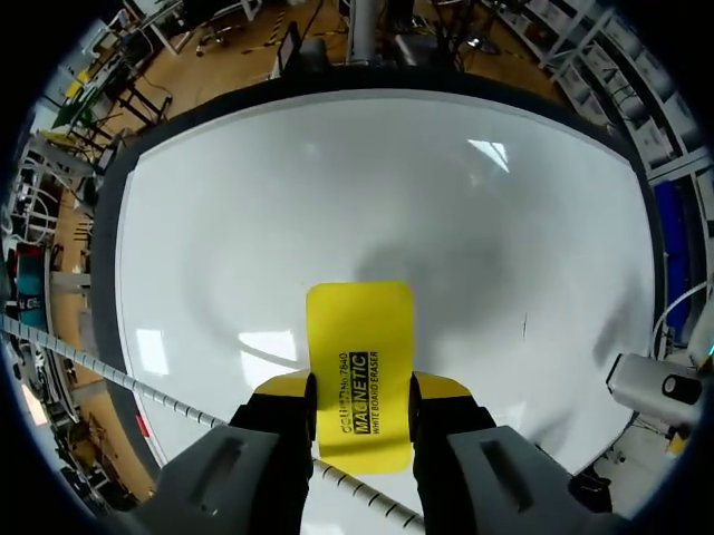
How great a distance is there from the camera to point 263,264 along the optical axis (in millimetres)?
173

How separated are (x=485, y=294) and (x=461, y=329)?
0.114 feet

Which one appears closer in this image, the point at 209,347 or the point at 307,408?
the point at 307,408

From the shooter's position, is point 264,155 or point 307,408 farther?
point 264,155

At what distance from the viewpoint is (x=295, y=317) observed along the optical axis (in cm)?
17.1

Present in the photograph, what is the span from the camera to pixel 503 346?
170 mm

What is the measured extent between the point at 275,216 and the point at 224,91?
205mm

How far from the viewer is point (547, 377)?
16.8 centimetres

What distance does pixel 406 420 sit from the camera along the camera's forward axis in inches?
3.45

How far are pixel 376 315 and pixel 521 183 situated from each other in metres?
0.20

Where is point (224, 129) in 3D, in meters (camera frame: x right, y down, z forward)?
(-0.144, -0.149, 0.181)

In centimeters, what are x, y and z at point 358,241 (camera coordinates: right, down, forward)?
(-0.3, -2.3, 17.4)

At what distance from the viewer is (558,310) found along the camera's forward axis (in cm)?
17.1

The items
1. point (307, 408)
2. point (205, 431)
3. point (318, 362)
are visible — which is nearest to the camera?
point (307, 408)

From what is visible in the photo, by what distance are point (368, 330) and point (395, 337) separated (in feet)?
0.04

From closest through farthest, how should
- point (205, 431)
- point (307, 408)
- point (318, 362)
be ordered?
point (307, 408) < point (318, 362) < point (205, 431)

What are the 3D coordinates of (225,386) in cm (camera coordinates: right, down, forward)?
(-12.2, 10.2, 16.7)

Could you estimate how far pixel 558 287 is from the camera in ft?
0.57

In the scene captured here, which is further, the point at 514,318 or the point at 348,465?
the point at 514,318

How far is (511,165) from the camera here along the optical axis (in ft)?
0.59

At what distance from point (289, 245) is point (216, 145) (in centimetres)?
14.3

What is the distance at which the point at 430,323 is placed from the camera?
0.561ft

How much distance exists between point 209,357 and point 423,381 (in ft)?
0.60
